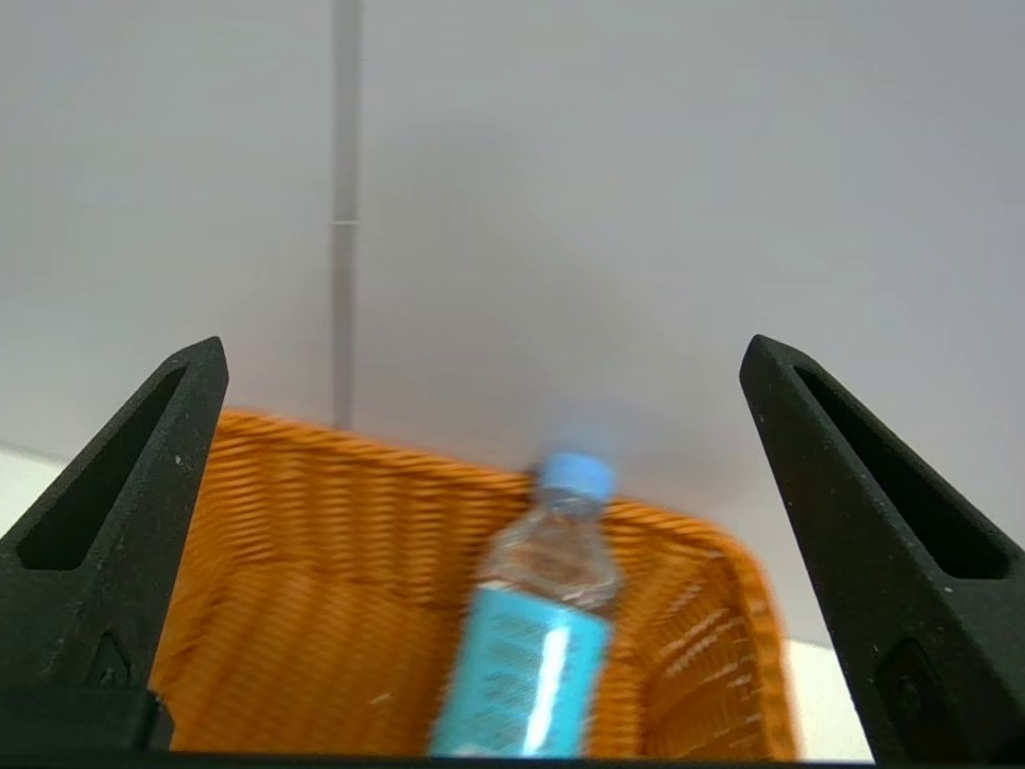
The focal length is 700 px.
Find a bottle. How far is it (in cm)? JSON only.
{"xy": [537, 631], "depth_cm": 27.1}
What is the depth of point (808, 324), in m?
0.256
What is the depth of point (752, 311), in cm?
25.7
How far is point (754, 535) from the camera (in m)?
0.336
